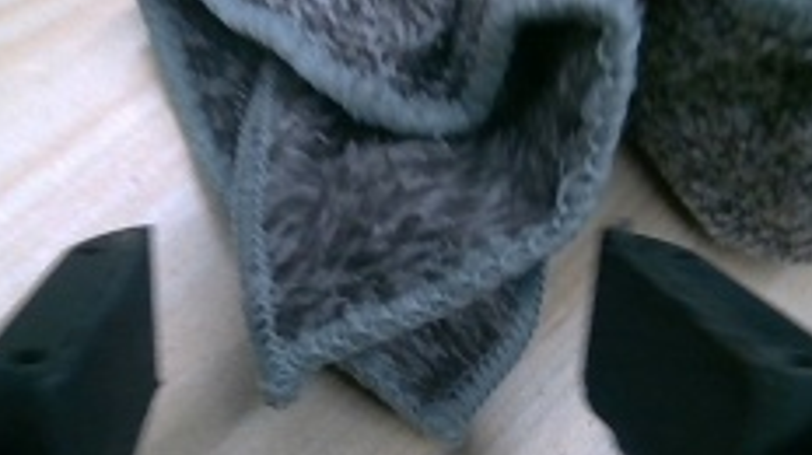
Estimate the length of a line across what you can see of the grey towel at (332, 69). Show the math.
Physical size: about 8.0 cm
Edge pixels: (149, 18), (610, 148)
Size in the image = sqrt((610 - 149)^2 + (148 - 18)^2) = 479 px
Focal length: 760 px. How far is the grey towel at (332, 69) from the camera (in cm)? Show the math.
Depth = focal length * physical size / size in the image = 760 * 8.0 / 479 = 12.7 cm
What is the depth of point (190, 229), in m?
0.13
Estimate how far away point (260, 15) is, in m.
0.12
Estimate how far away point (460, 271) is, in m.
0.10
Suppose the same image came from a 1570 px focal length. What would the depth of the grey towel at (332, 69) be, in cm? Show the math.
Depth = focal length * physical size / size in the image = 1570 * 8.0 / 479 = 26.2 cm
